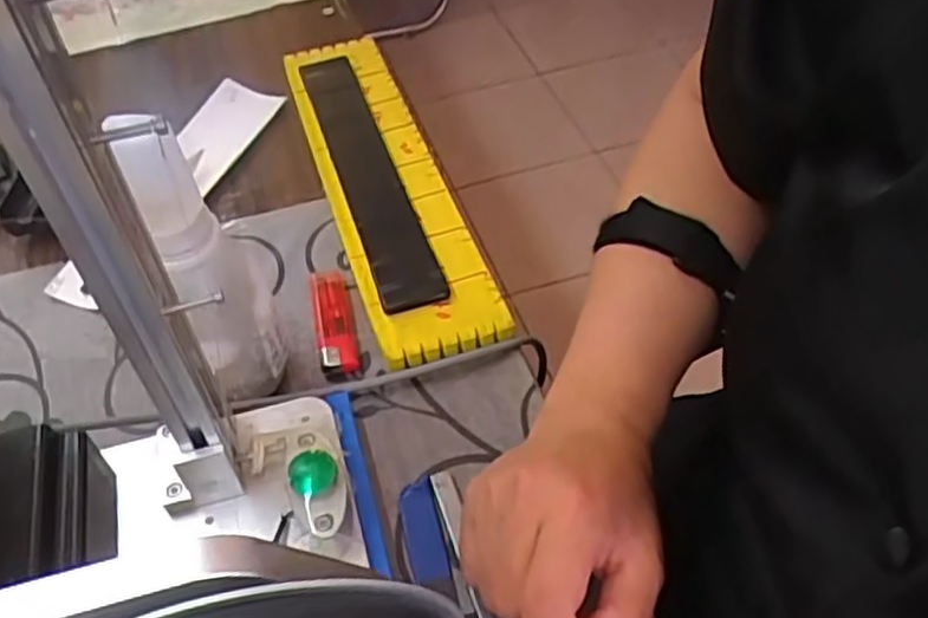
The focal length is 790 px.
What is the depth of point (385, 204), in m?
0.539
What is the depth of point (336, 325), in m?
0.478
